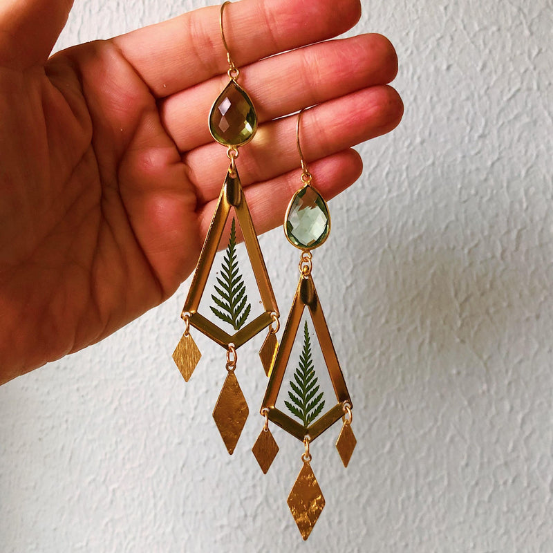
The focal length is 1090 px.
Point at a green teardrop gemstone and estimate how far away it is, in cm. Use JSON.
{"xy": [233, 117], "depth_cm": 31.9}
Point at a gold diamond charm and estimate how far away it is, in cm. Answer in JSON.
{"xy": [231, 412], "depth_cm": 31.2}
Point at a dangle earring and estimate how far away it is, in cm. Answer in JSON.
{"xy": [304, 362], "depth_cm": 31.8}
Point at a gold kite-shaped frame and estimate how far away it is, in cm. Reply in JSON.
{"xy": [209, 257], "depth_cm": 31.7}
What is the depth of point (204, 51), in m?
0.324
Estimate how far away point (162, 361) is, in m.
0.377
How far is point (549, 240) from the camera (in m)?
0.335
